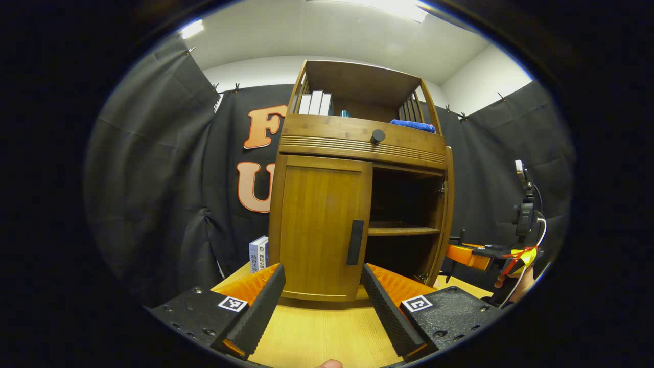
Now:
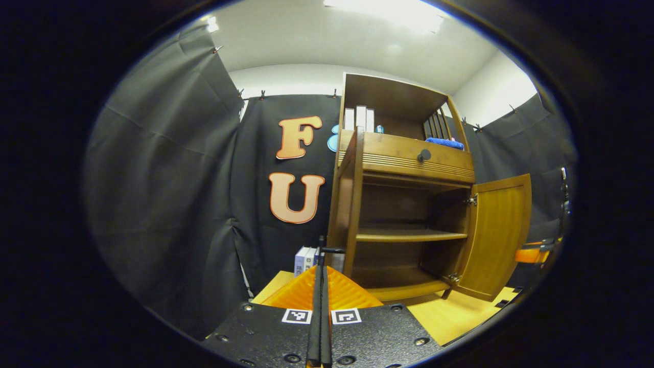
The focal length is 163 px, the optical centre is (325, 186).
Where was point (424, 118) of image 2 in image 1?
[399, 104]
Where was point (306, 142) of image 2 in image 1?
[273, 131]
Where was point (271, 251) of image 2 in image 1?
[242, 240]
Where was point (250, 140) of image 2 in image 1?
[221, 132]
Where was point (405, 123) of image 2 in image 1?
[377, 109]
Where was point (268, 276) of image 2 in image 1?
[239, 266]
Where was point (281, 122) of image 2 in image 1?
[250, 113]
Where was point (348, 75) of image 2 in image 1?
[310, 62]
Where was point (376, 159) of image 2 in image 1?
[320, 142]
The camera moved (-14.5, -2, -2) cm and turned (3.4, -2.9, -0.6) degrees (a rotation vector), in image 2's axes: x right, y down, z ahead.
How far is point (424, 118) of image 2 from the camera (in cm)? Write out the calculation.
Match in image 1: (399, 104)
Lens distortion: too large to triangulate
Depth by eye ≈ 82.2 cm
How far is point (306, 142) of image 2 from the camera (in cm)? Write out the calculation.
Match in image 1: (273, 131)
Lens distortion: too large to triangulate
Depth by eye ≈ 91.0 cm
